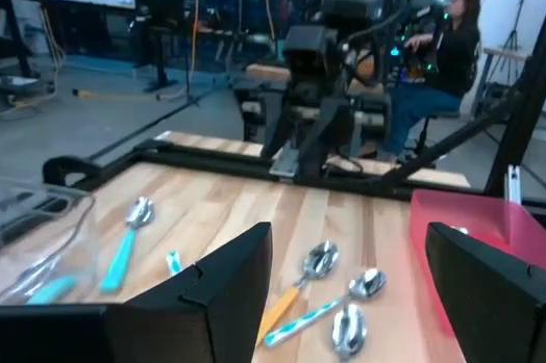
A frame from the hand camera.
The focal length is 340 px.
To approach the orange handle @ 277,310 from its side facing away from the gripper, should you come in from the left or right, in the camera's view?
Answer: left
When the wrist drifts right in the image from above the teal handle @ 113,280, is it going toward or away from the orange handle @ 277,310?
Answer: toward
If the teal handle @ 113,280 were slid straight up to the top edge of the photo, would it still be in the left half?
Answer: yes
